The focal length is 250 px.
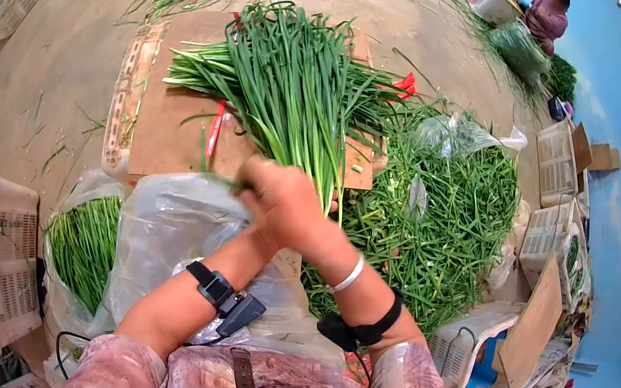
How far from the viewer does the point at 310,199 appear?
10.10 inches

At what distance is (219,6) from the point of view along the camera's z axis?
84.3cm

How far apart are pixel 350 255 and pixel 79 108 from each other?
1196 mm

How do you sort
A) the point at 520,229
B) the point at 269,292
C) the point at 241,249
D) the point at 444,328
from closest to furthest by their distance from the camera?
the point at 241,249
the point at 269,292
the point at 444,328
the point at 520,229

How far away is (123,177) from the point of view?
0.379 metres

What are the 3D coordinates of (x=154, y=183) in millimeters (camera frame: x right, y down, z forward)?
(-227, -16, 316)

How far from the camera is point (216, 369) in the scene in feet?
0.600

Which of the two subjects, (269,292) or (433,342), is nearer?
(269,292)

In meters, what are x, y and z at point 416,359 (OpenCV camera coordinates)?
(0.125, 0.190, 0.224)

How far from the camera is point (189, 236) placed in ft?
1.101

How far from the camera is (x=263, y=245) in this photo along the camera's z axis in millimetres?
331

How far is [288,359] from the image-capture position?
24.2cm

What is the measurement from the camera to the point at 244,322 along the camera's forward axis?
28.2cm

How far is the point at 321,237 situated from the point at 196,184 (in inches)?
8.07

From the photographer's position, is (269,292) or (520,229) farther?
(520,229)

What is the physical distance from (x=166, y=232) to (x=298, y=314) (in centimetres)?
25.6

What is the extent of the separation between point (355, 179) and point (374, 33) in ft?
3.164

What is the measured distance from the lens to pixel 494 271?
0.960 m

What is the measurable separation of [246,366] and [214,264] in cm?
13.5

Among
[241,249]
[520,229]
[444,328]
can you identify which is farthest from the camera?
[520,229]

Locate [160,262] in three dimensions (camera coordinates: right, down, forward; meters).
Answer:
(-0.210, 0.096, 0.298)

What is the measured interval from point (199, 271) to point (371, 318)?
0.220 metres

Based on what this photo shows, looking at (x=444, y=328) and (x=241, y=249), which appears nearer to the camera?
(x=241, y=249)
